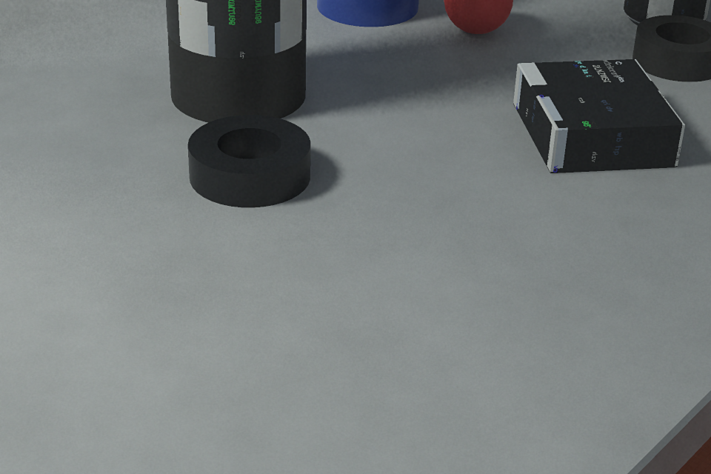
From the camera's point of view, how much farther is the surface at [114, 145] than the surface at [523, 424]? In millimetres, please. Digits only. 177
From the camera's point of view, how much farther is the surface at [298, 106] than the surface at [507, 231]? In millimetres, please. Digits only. 100
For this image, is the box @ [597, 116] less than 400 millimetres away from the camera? Nope
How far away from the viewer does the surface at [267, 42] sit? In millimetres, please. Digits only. 685
